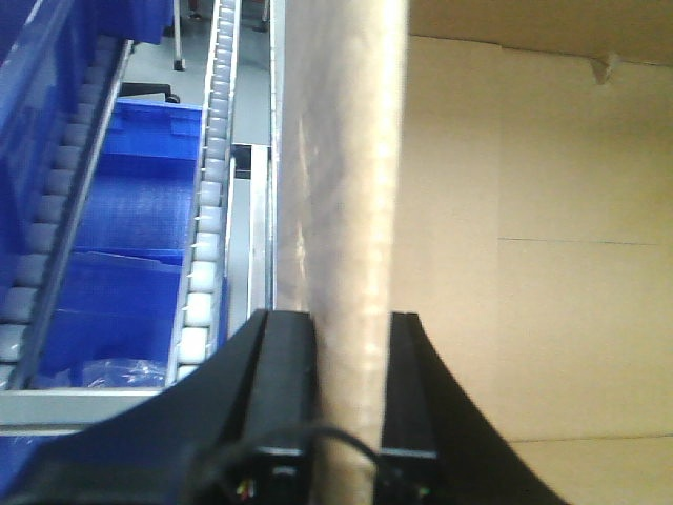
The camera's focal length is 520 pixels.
For this image, determine the depth of the spot at (524, 68).
Answer: It's roughly 0.351 metres from the lens.
Give me the range from the camera to the spot at (615, 247).
Answer: The spot at (615, 247) sits about 0.360 metres away.
Quick one: depth of the spot at (108, 94)?
Answer: 0.662 metres from the camera.
How far does the camera sit from the spot at (306, 144)?
Answer: 0.130 metres, roughly.
depth check: the spot at (370, 426) vs the spot at (501, 209), which is farther
Answer: It would be the spot at (501, 209).
How far does the spot at (561, 52) lie from the point of view of this shot?
Answer: I'd say 0.357 metres.
